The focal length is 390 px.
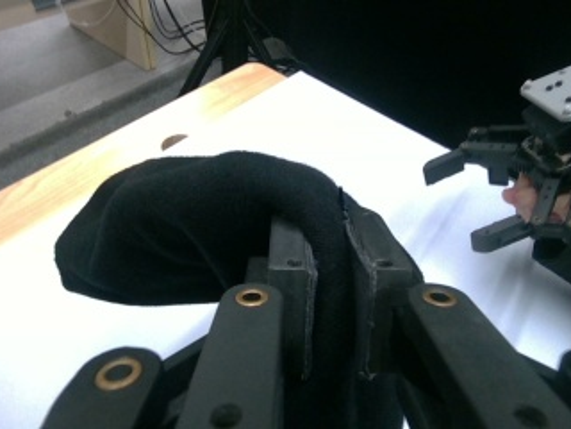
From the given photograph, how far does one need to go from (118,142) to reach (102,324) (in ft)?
0.894

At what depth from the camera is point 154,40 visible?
5.343 ft

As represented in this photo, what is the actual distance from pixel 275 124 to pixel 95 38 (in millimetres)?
1691

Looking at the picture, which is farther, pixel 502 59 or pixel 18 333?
pixel 502 59

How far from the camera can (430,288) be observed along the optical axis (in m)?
0.076

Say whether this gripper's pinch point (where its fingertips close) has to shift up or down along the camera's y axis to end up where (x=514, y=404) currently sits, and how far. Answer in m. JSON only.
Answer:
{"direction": "down", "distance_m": 0.017}

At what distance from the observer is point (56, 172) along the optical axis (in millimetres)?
479

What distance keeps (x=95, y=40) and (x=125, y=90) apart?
43.9cm

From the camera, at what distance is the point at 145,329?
1.144 ft

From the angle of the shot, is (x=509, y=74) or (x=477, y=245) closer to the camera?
(x=477, y=245)

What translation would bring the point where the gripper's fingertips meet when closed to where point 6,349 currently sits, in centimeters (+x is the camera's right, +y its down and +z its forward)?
(-24.6, 10.7, 21.1)

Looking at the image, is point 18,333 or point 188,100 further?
point 188,100

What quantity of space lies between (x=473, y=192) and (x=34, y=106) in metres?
1.601

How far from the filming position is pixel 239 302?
7.1cm

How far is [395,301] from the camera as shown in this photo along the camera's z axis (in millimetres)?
78

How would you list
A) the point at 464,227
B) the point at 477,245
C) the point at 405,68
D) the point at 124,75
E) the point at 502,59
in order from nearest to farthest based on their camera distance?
the point at 477,245 → the point at 464,227 → the point at 502,59 → the point at 405,68 → the point at 124,75

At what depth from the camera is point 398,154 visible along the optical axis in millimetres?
548

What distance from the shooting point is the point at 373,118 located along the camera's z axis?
597mm

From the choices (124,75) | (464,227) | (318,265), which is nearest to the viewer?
(318,265)

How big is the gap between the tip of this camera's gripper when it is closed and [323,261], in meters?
0.024

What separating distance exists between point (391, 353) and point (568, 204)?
300 mm

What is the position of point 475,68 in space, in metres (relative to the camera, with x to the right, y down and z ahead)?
(0.480, -0.367, 0.975)

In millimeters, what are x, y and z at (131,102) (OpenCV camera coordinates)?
(-626, -452, 1564)

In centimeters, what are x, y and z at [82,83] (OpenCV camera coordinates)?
(-84.5, -54.8, 160.5)

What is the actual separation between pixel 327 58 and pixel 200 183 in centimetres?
128.8

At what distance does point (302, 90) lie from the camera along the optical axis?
2.055ft

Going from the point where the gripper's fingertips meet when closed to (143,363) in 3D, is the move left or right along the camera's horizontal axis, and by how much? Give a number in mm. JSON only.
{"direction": "left", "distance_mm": 31}
